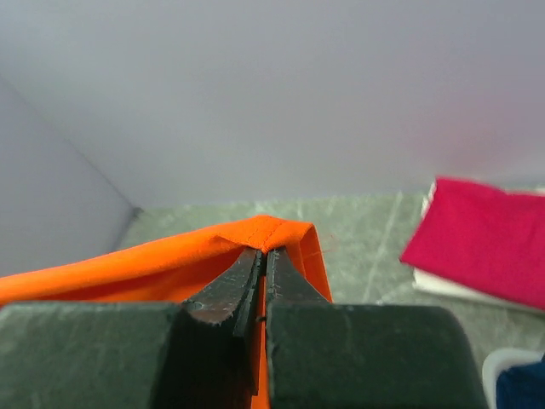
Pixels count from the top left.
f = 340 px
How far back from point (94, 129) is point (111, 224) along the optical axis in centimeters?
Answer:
18.8 cm.
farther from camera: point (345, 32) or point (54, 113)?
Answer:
Point (54, 113).
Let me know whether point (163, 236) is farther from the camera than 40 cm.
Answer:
Yes.
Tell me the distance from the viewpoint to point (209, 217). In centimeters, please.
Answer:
92.3 cm.
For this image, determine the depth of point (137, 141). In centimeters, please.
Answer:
82.9 cm.
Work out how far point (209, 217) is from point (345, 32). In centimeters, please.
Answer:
58.9 cm.
